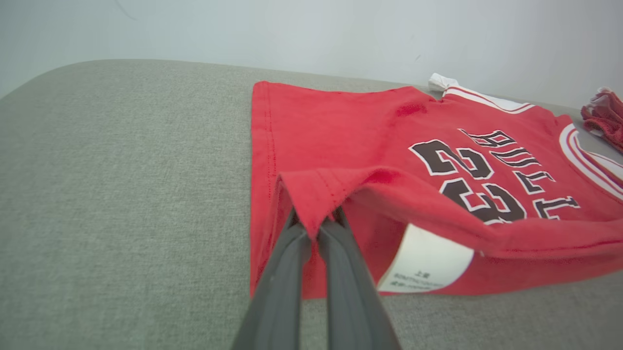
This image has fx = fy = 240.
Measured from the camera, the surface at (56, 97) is 0.221 m away.
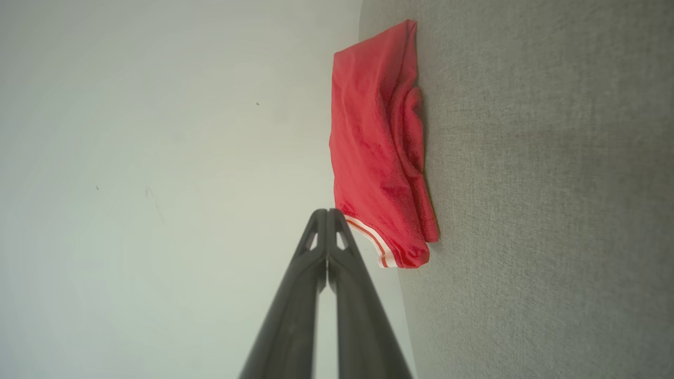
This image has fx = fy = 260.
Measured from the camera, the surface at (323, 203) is 0.625 m away.
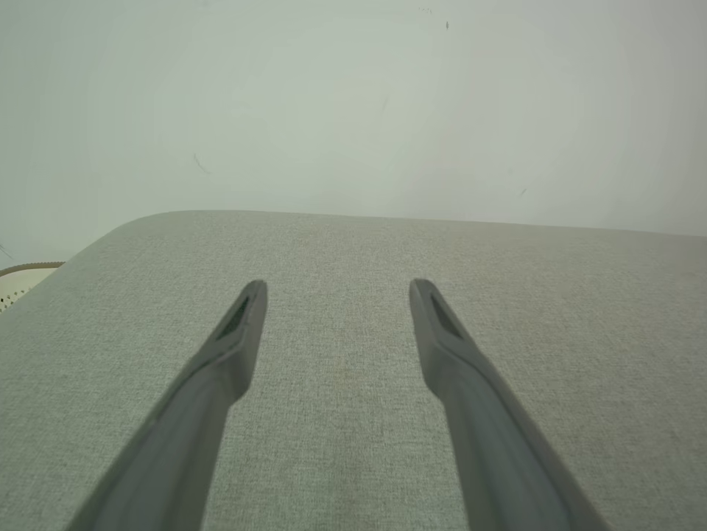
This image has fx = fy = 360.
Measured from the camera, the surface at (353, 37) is 0.515 m away.
